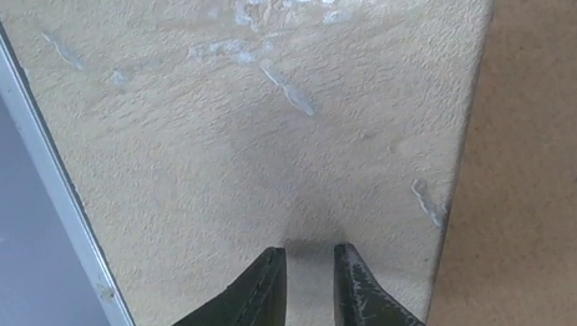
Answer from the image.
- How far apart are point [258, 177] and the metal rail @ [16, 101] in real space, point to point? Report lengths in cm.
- 7.7 cm.
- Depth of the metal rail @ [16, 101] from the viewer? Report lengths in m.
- 0.165 m.
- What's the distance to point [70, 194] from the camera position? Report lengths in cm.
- 17.4 cm.
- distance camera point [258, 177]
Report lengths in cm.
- 14.9 cm.
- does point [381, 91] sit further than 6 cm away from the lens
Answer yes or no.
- Yes.
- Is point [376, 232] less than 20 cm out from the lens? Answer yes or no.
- Yes.
